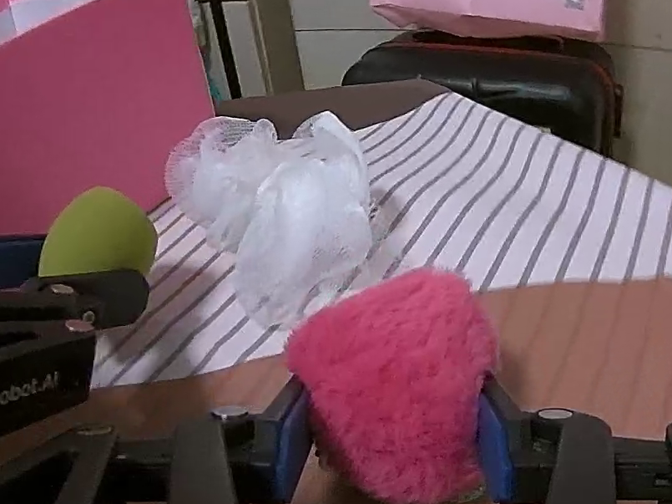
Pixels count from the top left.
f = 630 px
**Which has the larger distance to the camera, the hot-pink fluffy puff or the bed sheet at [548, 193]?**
bed sheet

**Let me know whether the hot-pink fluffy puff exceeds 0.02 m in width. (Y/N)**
Y.

